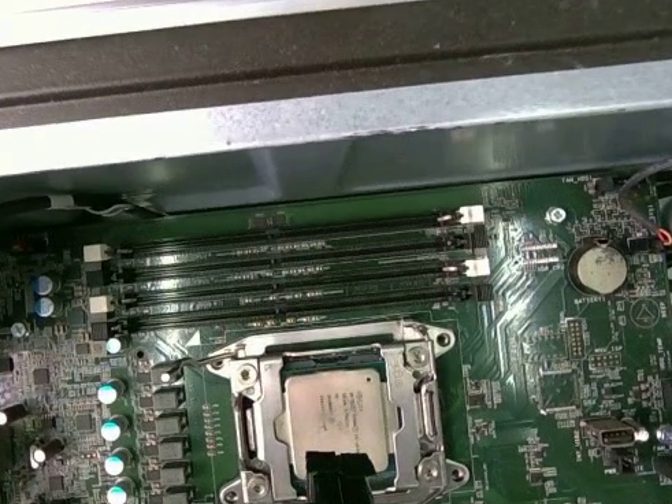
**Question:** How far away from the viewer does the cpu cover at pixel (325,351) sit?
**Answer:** ~22.0 cm

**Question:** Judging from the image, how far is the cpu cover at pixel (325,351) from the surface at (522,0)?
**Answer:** ~16.4 cm

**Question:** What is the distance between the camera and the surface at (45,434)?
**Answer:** ~21.8 cm

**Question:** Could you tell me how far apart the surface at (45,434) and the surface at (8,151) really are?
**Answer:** ~18.5 cm

